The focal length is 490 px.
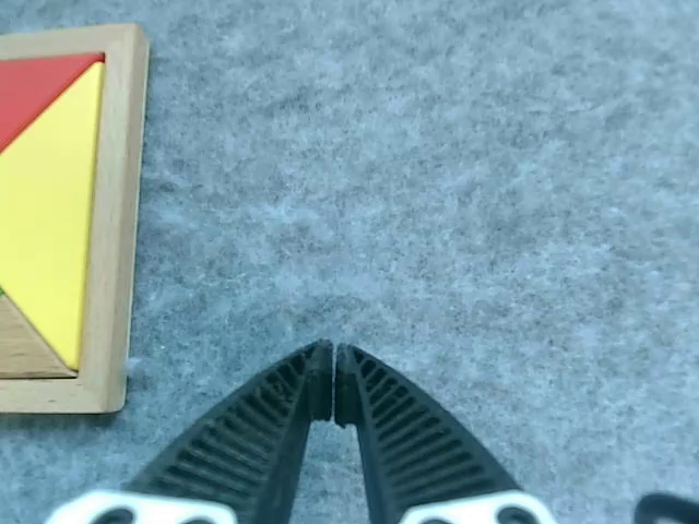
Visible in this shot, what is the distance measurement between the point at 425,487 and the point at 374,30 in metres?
0.13

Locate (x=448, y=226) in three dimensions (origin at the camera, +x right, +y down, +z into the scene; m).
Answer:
(0.025, -0.010, 0.142)

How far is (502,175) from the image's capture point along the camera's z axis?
0.471 feet

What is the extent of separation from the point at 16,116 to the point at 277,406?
4.96 inches

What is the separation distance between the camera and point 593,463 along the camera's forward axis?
12.9 centimetres

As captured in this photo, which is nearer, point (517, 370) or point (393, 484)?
point (393, 484)

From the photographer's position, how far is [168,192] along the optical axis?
0.500 feet

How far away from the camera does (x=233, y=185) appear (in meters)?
0.15

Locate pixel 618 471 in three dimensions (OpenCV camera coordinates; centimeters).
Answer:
(6.6, 5.4, 12.8)

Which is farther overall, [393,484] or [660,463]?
[660,463]

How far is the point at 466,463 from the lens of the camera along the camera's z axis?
0.09 m

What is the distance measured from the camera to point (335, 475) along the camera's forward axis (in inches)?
5.23

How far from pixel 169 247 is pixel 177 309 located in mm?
19

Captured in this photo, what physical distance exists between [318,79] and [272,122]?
2.0cm

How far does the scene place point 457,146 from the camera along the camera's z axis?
146mm

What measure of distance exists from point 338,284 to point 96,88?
9.5 cm

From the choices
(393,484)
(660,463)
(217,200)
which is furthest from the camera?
(217,200)

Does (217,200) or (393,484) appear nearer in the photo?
(393,484)

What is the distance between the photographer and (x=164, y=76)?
0.16 meters

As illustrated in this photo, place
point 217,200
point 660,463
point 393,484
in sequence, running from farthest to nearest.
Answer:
point 217,200
point 660,463
point 393,484

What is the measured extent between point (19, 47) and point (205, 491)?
0.15 metres

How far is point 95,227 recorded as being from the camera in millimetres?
143

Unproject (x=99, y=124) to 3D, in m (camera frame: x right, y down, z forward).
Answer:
(-0.079, -0.041, 0.148)
